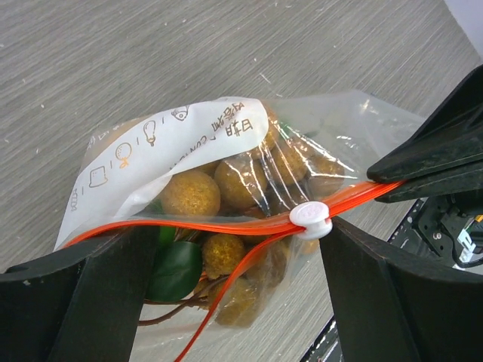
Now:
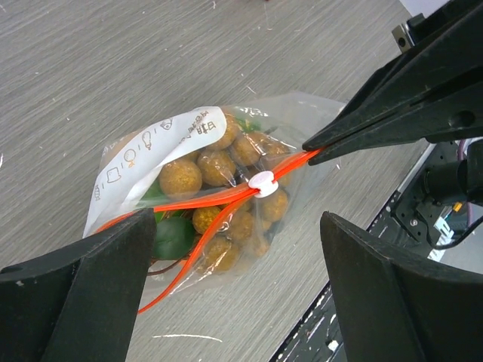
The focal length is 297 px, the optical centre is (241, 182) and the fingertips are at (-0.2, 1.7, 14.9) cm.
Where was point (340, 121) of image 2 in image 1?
[440, 147]
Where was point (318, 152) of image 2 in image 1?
[395, 187]
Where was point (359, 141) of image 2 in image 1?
[470, 179]
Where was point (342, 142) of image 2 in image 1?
[439, 177]
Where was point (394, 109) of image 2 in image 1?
out of view
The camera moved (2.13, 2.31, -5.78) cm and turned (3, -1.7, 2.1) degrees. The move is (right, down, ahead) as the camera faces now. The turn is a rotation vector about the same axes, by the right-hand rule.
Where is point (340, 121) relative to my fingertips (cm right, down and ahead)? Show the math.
Same point in image 1: (440, 147)
Lens distortion: small
With the camera's turn undone = (440, 147) rotated by (-3, 1.7, -2.1) degrees = (451, 155)
Disparity in x = 451 − 340 = 111 px
Pixels from centre = 451 − 241 = 210 px
Depth = (focal length × move right − pixels from centre × move ahead) / disparity = (297 × 2.13 − 210 × (-5.78)) / 111 = (632.61 − (-1213.8)) / 111 = 1846.41 / 111 = 16.6 cm
Right of the camera = (x − centre x) × depth / focal length = (340 − 241) × 16.6 / 297 = 5.5 cm
Down from the camera = (y − centre y) × depth / focal length = (121 − 182) × 16.6 / 297 = -3.4 cm
Offset = (right, down, depth) − fingertips = (5.5, -3.4, 16.6) − (-0.2, 1.7, 14.9) = (5.7, -5.1, 1.7) cm
Would the fingertips close on that exact spot? no
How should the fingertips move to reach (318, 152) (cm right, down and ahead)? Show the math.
Same point in image 1: (395, 187)
Lens distortion: small
With the camera's turn undone = (395, 187) rotated by (-3, 1.7, -2.1) degrees = (407, 197)
Disparity in x = 407 − 318 = 89 px
Pixels from centre = 407 − 241 = 166 px
Depth = (focal length × move right − pixels from centre × move ahead) / disparity = (297 × 2.13 − 166 × (-5.78)) / 89 = (632.61 − (-959.48)) / 89 = 1592.09 / 89 = 17.9 cm
Right of the camera = (x − centre x) × depth / focal length = (318 − 241) × 17.9 / 297 = 4.6 cm
Down from the camera = (y − centre y) × depth / focal length = (152 − 182) × 17.9 / 297 = -1.8 cm
Offset = (right, down, depth) − fingertips = (4.6, -1.8, 17.9) − (-0.2, 1.7, 14.9) = (4.8, -3.5, 3.0) cm
Would the fingertips close on that exact spot? no
